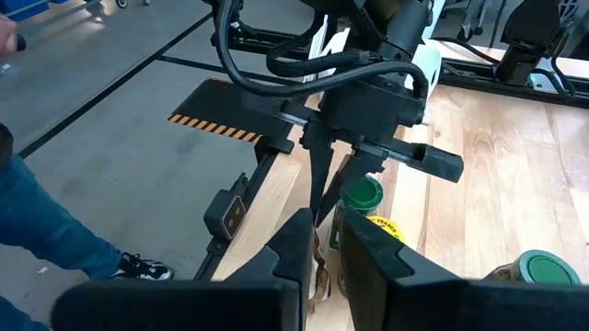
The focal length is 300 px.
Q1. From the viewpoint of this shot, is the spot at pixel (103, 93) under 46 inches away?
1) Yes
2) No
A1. 2

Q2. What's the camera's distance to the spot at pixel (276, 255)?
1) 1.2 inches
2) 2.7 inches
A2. 2

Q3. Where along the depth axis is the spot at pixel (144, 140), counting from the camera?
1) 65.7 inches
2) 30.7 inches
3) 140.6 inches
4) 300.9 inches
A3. 1

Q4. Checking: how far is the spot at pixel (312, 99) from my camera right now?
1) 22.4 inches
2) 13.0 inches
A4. 1

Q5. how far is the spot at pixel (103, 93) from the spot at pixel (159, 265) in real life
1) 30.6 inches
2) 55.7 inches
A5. 2

